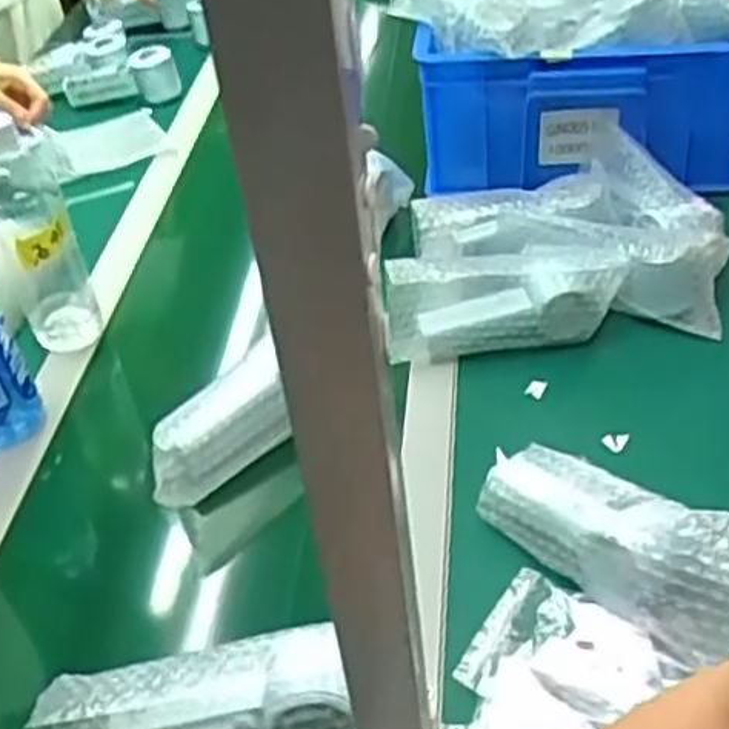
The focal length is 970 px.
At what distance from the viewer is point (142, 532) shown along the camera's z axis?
1084 millimetres

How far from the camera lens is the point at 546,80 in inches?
37.35

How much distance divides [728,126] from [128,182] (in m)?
0.684

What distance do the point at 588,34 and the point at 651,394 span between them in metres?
0.367

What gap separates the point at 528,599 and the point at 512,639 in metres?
0.027

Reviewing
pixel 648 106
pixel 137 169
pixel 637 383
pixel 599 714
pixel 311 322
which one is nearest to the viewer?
pixel 599 714

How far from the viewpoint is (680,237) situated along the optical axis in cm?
85.9

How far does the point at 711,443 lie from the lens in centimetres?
83.1

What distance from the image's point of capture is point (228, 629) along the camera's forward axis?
0.798m

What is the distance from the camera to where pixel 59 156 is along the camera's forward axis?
1.170 meters

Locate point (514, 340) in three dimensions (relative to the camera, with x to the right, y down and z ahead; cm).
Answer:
(13.1, -2.0, 84.7)

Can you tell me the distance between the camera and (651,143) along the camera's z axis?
95.4 centimetres

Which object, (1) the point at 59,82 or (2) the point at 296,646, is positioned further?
(1) the point at 59,82

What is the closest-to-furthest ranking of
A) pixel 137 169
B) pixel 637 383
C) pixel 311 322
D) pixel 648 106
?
pixel 311 322 < pixel 637 383 < pixel 648 106 < pixel 137 169

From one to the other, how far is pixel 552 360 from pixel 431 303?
0.385ft

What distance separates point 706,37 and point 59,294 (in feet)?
2.151

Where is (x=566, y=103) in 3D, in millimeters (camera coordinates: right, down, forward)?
(199, -254, 965)

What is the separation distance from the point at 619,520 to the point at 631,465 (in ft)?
0.687

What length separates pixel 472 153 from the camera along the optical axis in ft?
3.569

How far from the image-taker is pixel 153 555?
3.633 feet

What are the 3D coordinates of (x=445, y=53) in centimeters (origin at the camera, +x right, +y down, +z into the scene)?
(8.0, -30.5, 97.5)

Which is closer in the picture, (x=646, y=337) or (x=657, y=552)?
(x=657, y=552)
